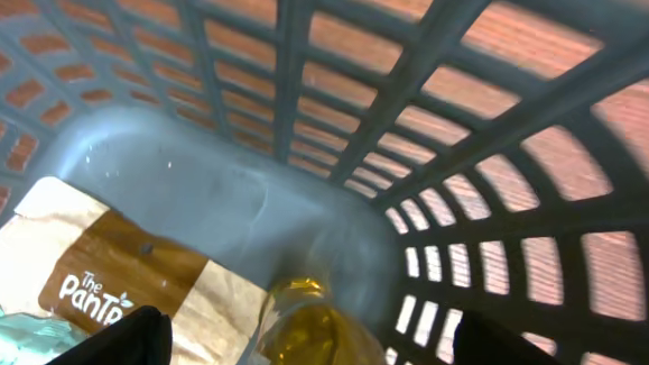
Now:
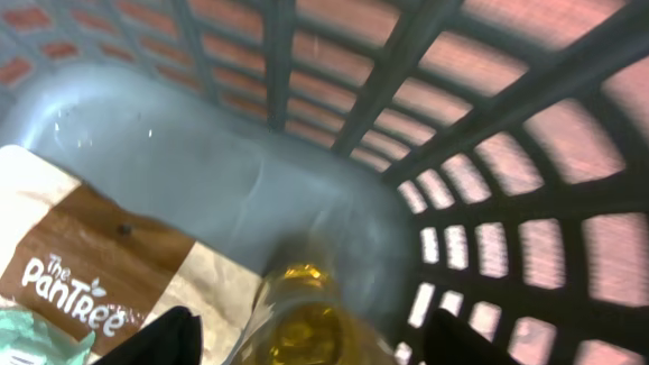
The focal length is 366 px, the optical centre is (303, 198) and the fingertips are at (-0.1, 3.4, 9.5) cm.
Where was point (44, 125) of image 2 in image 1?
[77, 158]
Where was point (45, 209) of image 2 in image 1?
[79, 231]
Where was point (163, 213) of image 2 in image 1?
[180, 235]
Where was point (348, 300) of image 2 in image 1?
[343, 308]
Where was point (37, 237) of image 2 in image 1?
[73, 256]
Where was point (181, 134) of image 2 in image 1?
[196, 165]
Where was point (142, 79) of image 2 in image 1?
[164, 117]
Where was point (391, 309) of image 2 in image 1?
[380, 317]
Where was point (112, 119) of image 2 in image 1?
[136, 151]
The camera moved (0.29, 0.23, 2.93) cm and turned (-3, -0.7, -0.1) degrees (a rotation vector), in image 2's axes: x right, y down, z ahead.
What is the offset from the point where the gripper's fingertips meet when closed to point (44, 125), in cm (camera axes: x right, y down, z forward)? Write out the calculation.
Same point in image 1: (77, 158)
Lens distortion: small
Without the rotation = (77, 158) rotated by (3, 0.7, 0.1) degrees = (82, 138)
Disparity in x = 82 − 44 = 38 px
Pixels from centre = 82 − 303 = -221 px
Depth = (focal length × move right − pixels from centre × move ahead) ÷ disparity = (366 × 0.29 − (-221) × 2.93) ÷ 38 = (106.14 − (-647.53)) ÷ 38 = 753.67 ÷ 38 = 19.8 cm
Right of the camera ≈ -14.2 cm
Down from the camera ≈ -4.0 cm
Offset = (right, down, depth) − fingertips = (-14.2, -4.0, 19.8) − (-0.1, 3.4, 9.5) = (-14.1, -7.4, 10.3) cm
Between the fingers? no
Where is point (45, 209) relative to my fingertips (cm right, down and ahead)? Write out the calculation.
Same point in image 1: (79, 231)
Lens distortion: small
Without the rotation = (79, 231) rotated by (3, 0.7, 0.1) degrees = (86, 211)
Disparity in x = 86 − 45 = 41 px
Pixels from centre = 86 − 303 = -217 px
Depth = (focal length × move right − pixels from centre × move ahead) ÷ disparity = (366 × 0.29 − (-217) × 2.93) ÷ 41 = (106.14 − (-635.81)) ÷ 41 = 741.95 ÷ 41 = 18.1 cm
Right of the camera ≈ -13.0 cm
Down from the camera ≈ 0.5 cm
Offset = (right, down, depth) − fingertips = (-13.0, 0.5, 18.1) − (-0.1, 3.4, 9.5) = (-12.9, -2.9, 8.6) cm
Between the fingers? no
